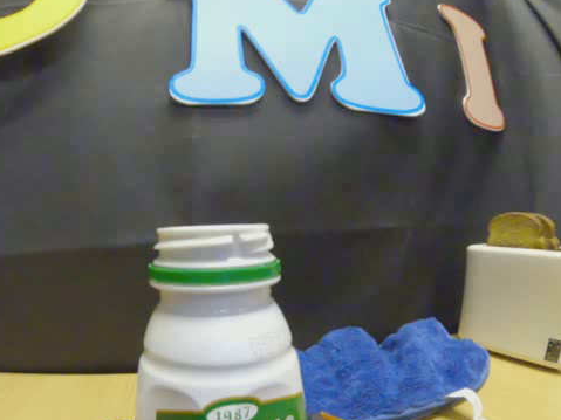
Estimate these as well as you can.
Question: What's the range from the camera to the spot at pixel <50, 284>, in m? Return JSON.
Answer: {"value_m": 0.377}

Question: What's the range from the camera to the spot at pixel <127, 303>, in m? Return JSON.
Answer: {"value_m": 0.404}

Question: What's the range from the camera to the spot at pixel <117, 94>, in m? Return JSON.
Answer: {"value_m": 0.416}

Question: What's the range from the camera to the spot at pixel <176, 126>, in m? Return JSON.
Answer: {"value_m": 0.434}

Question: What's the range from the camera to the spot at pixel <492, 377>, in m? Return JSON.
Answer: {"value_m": 0.363}

